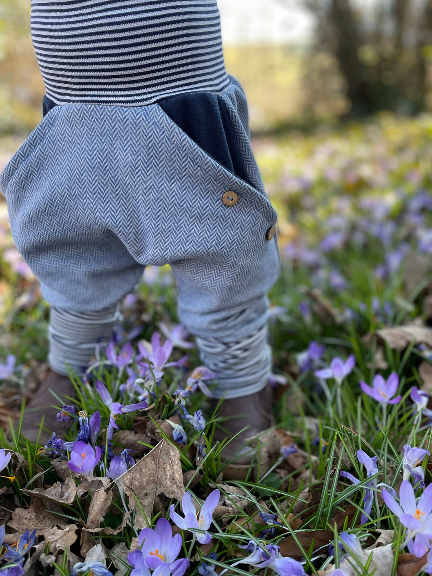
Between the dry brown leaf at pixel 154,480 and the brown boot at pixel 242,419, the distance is 15 centimetres.
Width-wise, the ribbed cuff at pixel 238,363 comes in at 7 centimetres.
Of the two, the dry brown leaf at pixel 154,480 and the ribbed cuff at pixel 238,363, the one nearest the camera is the dry brown leaf.
